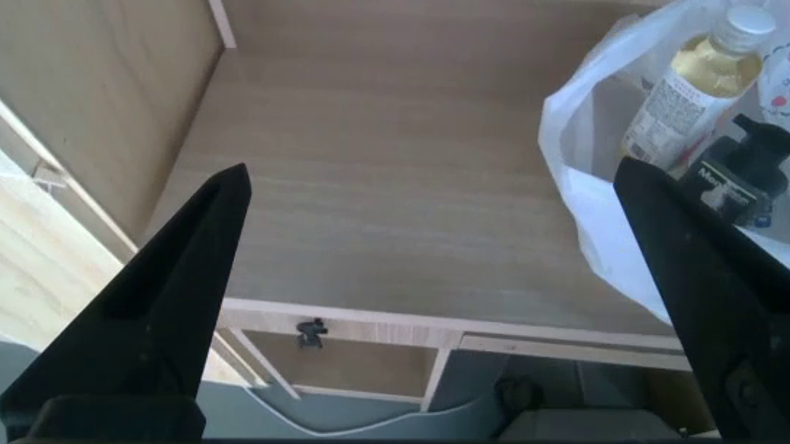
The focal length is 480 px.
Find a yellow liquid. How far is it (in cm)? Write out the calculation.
Position in the image: (716, 71)
Edge pixels: (705, 93), (722, 50)
Size in pixels = sqrt((722 - 705)^2 + (93 - 50)^2) = 46 px
Physical size: about 3.5 cm
Depth = focal length * physical size / size in pixels = 480 * 3.5 / 46 = 36.5 cm
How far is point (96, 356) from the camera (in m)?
0.075
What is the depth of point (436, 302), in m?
0.422
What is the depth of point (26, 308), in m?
0.726
